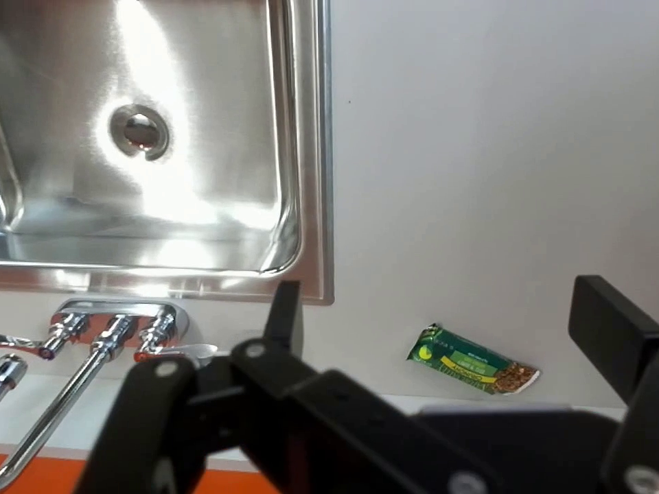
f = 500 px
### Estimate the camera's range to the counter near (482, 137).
0.44 m.

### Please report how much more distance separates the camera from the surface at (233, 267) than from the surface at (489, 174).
0.09 m.

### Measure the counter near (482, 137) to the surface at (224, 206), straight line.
0.31 m.

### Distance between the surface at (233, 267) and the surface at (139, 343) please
0.13 m.

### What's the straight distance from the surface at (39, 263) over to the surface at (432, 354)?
0.44 m.

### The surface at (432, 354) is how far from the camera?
0.53 m.

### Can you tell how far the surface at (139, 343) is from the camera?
0.55 m.

